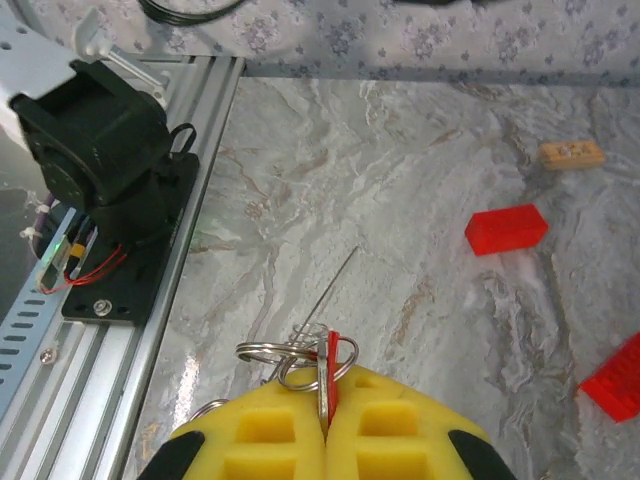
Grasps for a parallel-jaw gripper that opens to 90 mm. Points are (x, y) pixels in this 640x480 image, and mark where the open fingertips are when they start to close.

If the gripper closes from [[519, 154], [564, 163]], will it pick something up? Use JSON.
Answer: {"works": false, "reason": "finger_hits_object"}

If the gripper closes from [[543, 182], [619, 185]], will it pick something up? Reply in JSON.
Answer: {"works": false, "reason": "misses"}

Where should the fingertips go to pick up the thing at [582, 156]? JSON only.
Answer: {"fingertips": [[550, 136], [586, 182]]}

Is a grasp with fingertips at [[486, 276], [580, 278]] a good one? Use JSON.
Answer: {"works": false, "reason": "misses"}

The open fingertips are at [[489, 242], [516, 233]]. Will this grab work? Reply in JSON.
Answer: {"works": false, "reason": "too_narrow"}

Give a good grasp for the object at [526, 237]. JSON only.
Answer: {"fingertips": [[458, 238], [545, 239]]}

